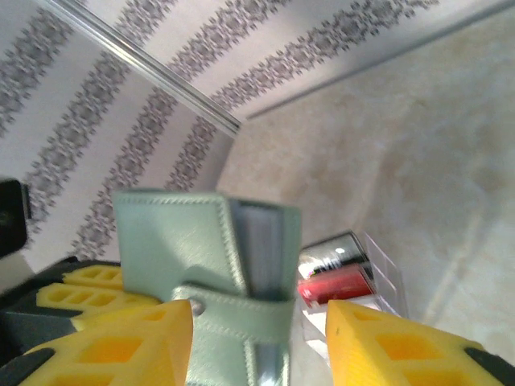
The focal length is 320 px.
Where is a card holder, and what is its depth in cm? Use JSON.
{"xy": [173, 242], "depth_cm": 13.7}
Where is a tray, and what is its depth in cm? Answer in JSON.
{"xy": [390, 280], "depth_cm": 33.6}
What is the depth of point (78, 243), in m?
0.678
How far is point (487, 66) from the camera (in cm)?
38.9
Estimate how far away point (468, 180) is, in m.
0.344
